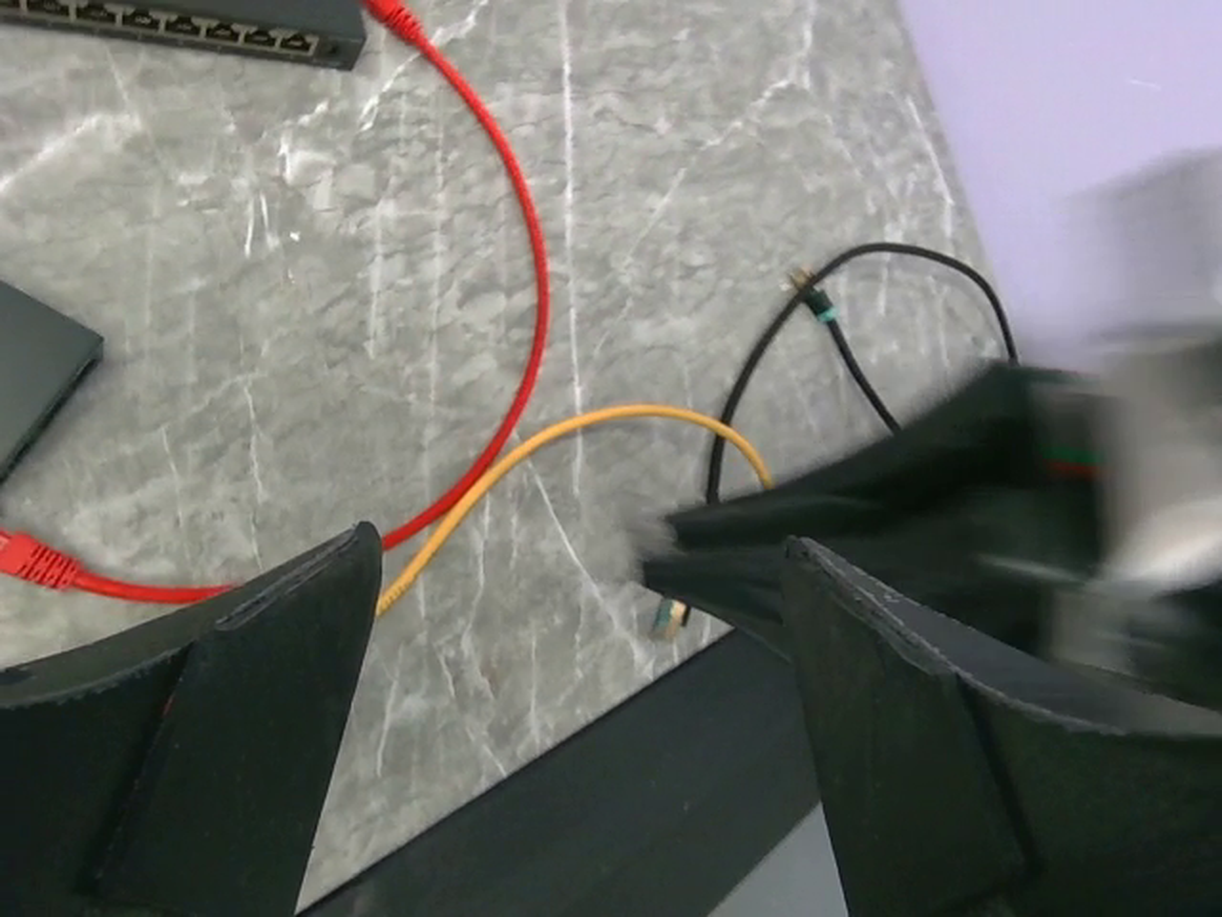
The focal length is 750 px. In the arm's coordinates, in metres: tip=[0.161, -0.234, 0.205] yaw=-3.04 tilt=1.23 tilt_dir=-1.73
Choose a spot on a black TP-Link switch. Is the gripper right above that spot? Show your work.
Black TP-Link switch: at (319, 33)
Going straight down, the gripper lands at: (317, 603)
Gap right in the image ≈ -0.035 m
Gap up in the image ≈ 0.236 m
Image right, in the arm's axes = (cos(yaw), sin(yaw)) = (cos(-3.04), sin(-3.04)) = (-0.995, -0.101)
Image up, in the arm's axes = (-sin(yaw), cos(yaw)) = (0.101, -0.995)
Move = gap right × image right + gap up × image up = -0.035 × (-0.995, -0.101) + 0.236 × (0.101, -0.995) = (0.059, -0.231) m
New position = tip + move = (0.161, -0.234) + (0.059, -0.231) = (0.220, -0.465) m
Distance to move = √(0.059² + (-0.231)²) = 0.238 m
Lined up (within 0.02 m)? 0.238 ≥ 0.02, so no
